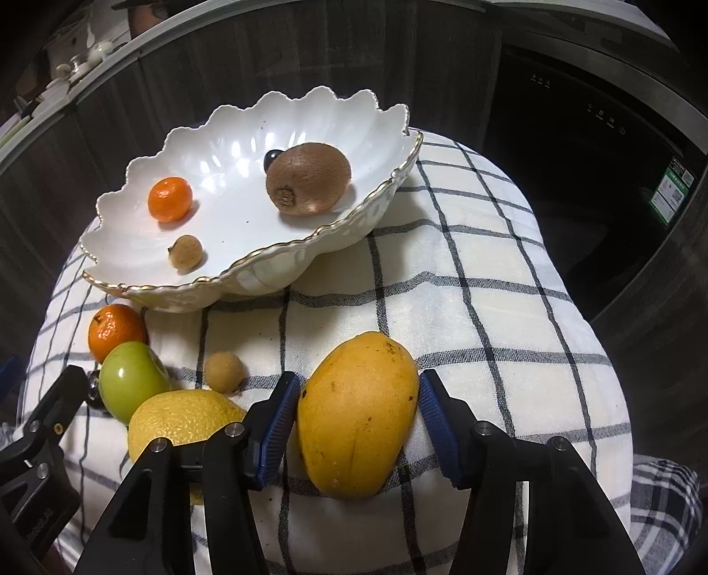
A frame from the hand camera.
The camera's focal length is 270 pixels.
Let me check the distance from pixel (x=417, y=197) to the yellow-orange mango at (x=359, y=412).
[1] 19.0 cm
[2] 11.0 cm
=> 1
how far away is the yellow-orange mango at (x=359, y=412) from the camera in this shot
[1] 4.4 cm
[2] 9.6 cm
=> 2
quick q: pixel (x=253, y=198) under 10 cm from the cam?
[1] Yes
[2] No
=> 2
